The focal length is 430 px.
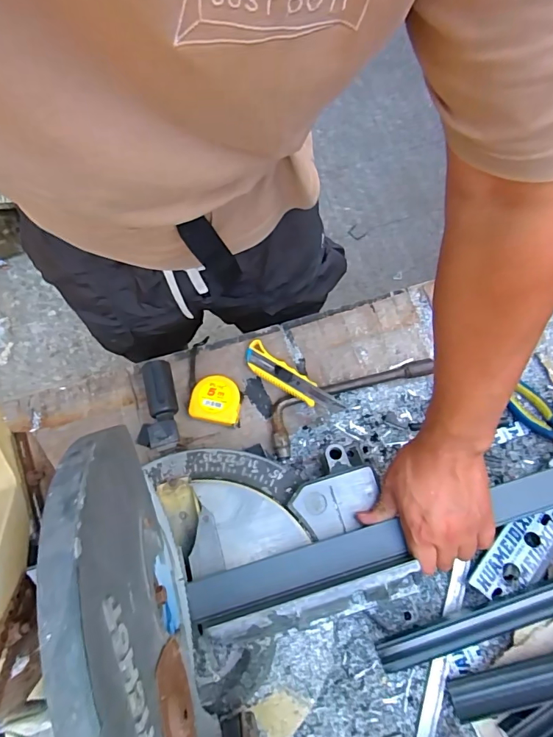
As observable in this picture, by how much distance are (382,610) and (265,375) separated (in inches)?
13.20

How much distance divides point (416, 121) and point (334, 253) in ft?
4.441

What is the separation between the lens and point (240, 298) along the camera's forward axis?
0.708 metres

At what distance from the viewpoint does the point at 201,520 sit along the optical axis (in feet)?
1.677

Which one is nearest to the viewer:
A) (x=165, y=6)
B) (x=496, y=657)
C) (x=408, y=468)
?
(x=165, y=6)

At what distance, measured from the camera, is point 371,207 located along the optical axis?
156.8cm

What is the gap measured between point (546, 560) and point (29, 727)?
1.835 ft

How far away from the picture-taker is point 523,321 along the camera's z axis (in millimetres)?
326

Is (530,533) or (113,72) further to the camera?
(530,533)

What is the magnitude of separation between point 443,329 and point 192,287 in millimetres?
359

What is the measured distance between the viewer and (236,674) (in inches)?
17.48

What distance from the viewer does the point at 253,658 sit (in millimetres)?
438

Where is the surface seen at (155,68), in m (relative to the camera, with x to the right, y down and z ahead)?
(-0.061, -0.152, 0.219)

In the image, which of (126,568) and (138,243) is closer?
(126,568)

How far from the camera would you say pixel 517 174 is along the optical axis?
0.859 feet

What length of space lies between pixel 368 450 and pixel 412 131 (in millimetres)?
1618

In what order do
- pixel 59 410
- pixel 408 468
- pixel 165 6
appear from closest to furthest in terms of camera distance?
pixel 165 6
pixel 408 468
pixel 59 410

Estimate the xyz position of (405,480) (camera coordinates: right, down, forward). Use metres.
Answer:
(0.136, 0.118, 0.458)

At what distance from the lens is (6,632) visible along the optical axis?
27.8 centimetres

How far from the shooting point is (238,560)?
493mm

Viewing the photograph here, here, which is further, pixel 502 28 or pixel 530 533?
pixel 530 533

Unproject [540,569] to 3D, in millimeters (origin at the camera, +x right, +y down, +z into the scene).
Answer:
(326, 248, 535)

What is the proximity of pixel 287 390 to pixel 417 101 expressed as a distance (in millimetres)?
1739
